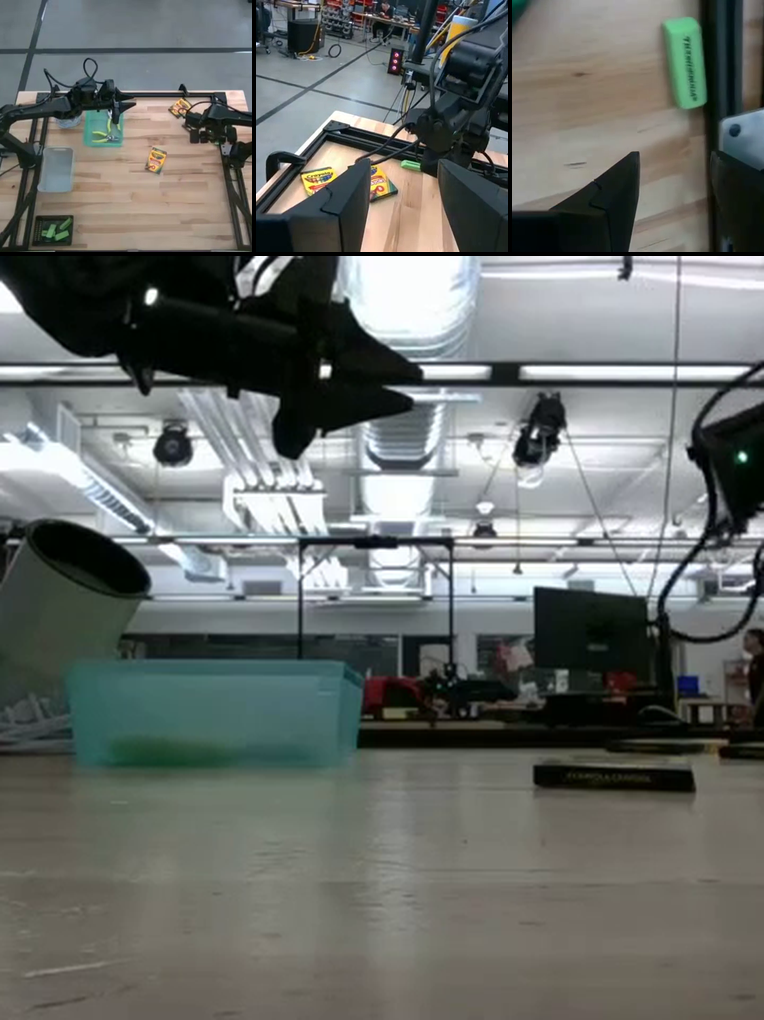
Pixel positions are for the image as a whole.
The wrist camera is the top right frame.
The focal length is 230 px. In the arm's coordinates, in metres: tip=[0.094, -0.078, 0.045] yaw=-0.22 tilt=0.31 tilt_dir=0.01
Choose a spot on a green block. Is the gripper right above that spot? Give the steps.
Green block: at (685, 63)
Going straight down, the gripper lands at: (647, 127)
Error right in the picture: about 0.024 m
Error up in the picture: about 0.044 m
Picture right, in the arm's axes = (cos(yaw), sin(yaw)) = (cos(-0.22), sin(-0.22)) = (0.976, -0.218)
Picture up, in the arm's axes = (-sin(yaw), cos(yaw)) = (0.218, 0.976)
Move = error right * picture right + error up * picture up = 0.024 * (0.976, -0.218) + 0.044 * (0.218, 0.976) = (0.033, 0.038) m
New position = tip + move = (0.094, -0.078) + (0.033, 0.038) = (0.127, -0.040) m
Distance to move = sqrt(0.033^2 + 0.038^2) = 0.050 m
Lined up (within 0.02 m)? 0.050 >= 0.02, so no
